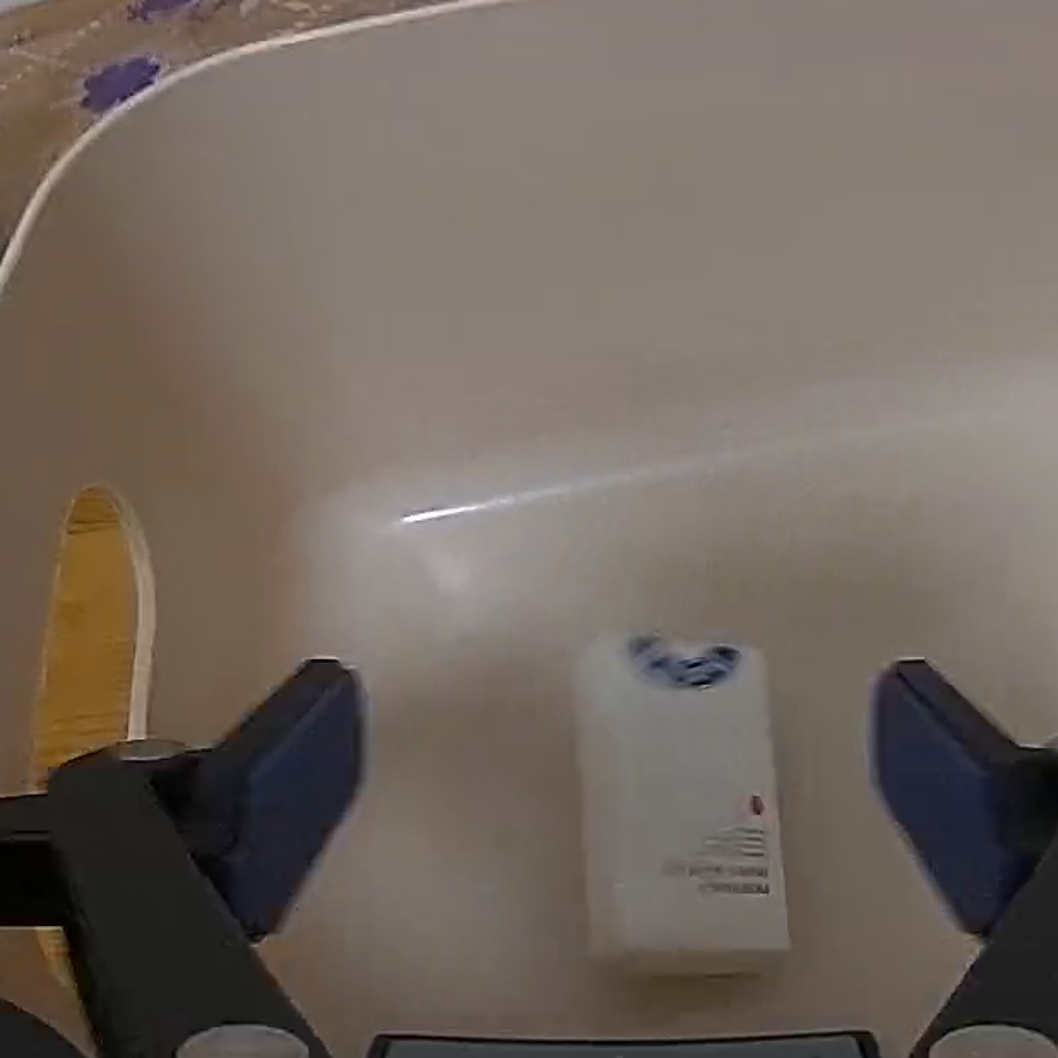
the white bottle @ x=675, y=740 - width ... 3.3cm
